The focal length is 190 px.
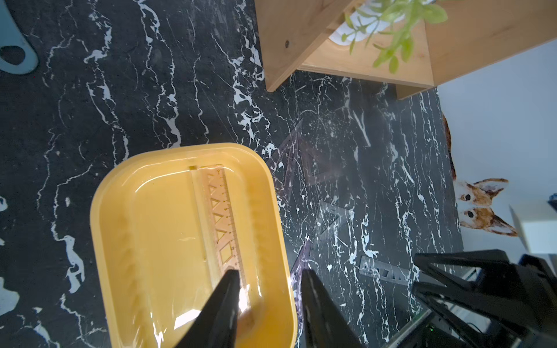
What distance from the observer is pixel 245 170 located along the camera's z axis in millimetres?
254

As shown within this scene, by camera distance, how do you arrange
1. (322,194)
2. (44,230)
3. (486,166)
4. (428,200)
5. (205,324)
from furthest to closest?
(486,166) → (428,200) → (322,194) → (44,230) → (205,324)

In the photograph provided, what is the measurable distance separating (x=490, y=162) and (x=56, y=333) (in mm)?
878

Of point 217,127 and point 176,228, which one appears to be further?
point 217,127

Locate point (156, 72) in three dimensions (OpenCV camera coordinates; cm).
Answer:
(-14.1, -11.2, 23.7)

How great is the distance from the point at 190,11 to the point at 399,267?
576 mm

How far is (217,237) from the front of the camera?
0.828 feet

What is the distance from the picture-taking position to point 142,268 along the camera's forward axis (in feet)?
0.701

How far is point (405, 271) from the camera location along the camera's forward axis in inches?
16.81

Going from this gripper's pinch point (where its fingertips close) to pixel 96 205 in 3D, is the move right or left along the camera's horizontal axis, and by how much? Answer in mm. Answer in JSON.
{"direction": "left", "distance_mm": 139}

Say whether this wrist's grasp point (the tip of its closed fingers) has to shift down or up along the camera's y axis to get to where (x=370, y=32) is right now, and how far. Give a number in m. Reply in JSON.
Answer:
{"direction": "up", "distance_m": 0.163}

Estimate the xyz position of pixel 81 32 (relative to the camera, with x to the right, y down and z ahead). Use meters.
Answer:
(-0.203, -0.139, 0.207)

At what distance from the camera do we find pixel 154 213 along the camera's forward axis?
0.223m

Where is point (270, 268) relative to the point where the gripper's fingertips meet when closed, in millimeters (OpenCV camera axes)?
(-2, 71, 160)

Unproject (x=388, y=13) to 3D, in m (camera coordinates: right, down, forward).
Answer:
(0.096, -0.121, 0.160)

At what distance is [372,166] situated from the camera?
40.7 centimetres

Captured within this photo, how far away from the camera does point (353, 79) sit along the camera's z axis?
0.402 meters

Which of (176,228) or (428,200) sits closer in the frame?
(176,228)

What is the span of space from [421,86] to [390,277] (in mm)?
374

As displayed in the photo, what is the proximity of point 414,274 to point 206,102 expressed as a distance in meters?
0.547

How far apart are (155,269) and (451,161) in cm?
78.2

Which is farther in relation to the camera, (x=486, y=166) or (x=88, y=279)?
(x=486, y=166)

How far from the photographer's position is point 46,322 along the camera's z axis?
0.180 m

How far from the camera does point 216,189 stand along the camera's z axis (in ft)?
0.837

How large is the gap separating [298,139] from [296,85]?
0.088m

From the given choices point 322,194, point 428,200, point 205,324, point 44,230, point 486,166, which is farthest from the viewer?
point 486,166

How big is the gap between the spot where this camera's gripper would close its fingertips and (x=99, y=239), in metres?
0.148
